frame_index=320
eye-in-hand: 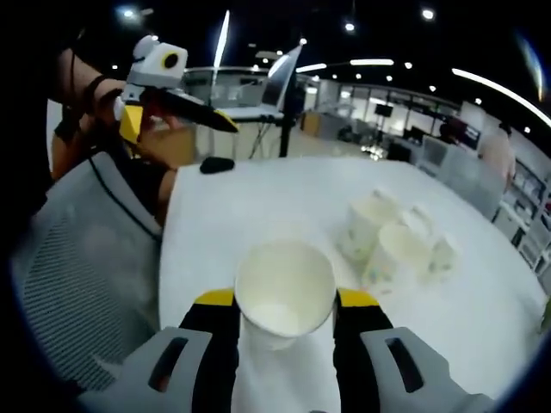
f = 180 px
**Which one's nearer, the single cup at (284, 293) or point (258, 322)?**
point (258, 322)

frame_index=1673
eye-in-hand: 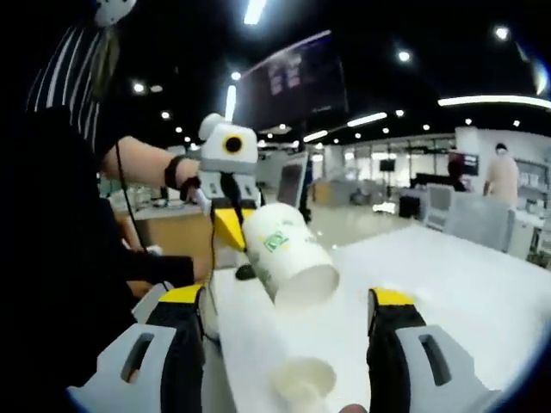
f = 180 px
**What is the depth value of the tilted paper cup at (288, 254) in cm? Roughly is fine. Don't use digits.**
thirteen centimetres

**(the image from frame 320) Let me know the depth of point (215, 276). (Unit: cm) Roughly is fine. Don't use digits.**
twenty-one centimetres

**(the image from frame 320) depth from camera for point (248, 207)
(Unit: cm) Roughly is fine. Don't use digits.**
thirty-four centimetres

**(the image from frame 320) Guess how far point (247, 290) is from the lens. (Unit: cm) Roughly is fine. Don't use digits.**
nine centimetres

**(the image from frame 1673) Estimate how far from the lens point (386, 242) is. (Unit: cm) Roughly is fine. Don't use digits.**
seventy-six centimetres

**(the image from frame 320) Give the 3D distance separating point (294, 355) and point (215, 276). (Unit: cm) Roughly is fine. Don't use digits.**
thirteen centimetres

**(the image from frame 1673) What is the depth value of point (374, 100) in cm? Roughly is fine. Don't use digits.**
three hundred twenty-four centimetres

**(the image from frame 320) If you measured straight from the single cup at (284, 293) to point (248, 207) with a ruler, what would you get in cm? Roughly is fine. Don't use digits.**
twenty-six centimetres

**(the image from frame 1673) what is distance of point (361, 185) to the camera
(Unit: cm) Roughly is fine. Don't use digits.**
five hundred thirty-six centimetres

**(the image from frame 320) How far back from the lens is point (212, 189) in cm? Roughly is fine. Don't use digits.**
thirty-nine centimetres

